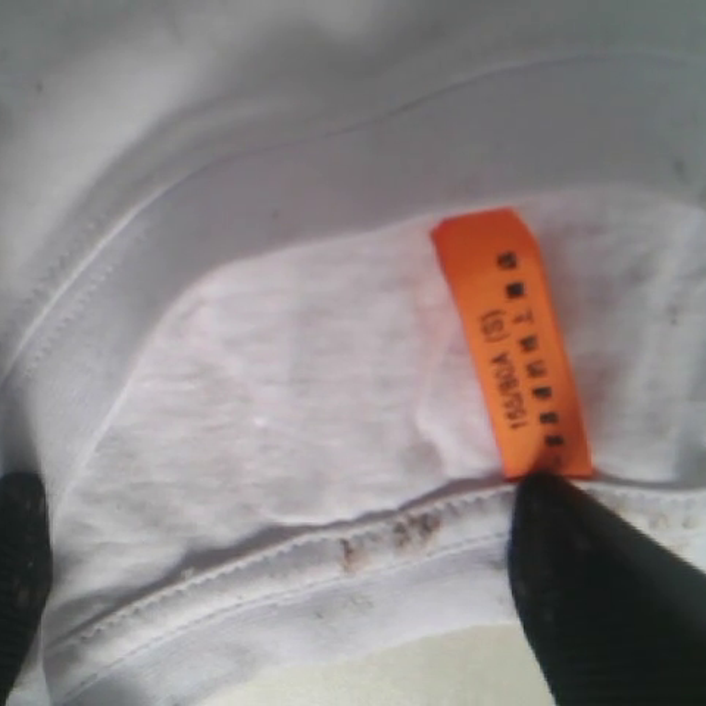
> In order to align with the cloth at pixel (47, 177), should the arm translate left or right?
left
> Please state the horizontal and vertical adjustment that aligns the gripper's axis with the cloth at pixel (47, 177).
left by 35mm; up by 56mm
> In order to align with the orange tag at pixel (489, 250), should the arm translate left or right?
right
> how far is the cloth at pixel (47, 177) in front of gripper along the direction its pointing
6mm
